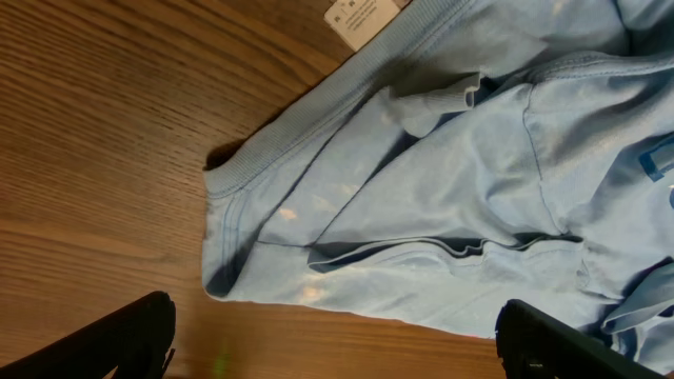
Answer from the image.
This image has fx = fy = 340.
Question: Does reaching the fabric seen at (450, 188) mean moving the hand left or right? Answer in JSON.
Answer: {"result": "right"}

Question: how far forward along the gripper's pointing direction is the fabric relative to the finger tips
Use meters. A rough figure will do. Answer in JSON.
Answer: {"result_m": 0.12}

